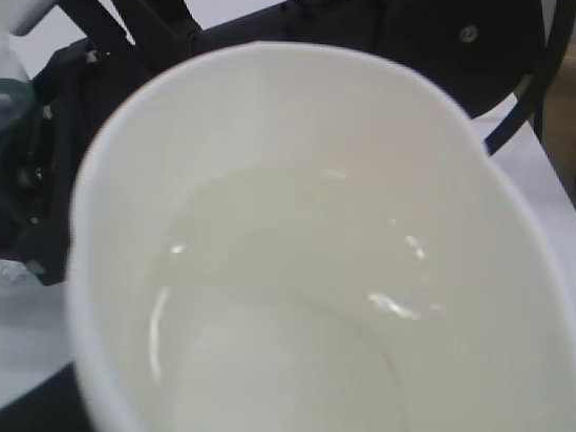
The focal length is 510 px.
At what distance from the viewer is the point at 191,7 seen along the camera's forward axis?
0.468 metres

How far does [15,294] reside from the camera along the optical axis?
23.5 centimetres

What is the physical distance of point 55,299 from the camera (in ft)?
0.764

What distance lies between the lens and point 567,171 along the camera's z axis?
4.432 ft

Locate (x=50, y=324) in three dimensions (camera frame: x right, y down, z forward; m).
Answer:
(-0.102, 0.046, 0.224)

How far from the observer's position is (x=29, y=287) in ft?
0.780

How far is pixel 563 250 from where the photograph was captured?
25.3cm

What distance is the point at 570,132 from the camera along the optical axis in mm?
1466

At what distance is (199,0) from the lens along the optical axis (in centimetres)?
48.2

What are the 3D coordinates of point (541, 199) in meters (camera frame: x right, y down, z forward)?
(0.135, -0.009, 0.280)

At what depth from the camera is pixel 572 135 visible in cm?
145.8
